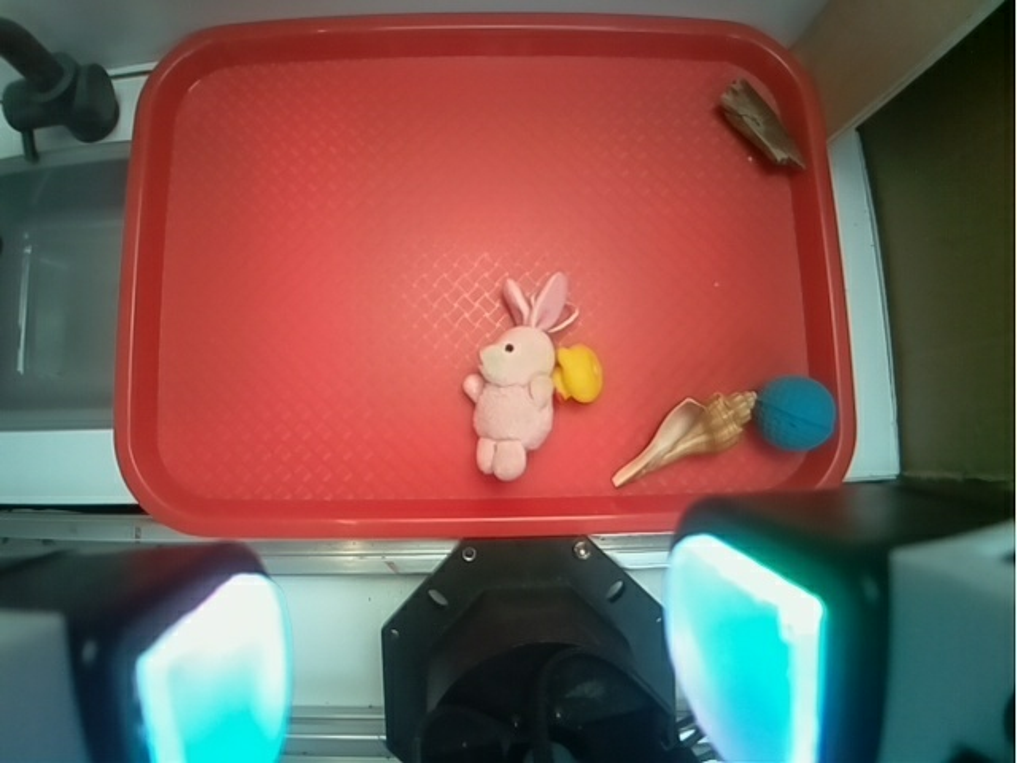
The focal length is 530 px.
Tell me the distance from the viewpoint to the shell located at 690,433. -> 304 mm.
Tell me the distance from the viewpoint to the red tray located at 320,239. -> 327 mm.
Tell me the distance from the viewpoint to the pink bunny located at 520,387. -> 301 mm.
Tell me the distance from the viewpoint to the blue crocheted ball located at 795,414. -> 293 mm.
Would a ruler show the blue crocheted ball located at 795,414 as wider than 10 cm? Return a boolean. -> False
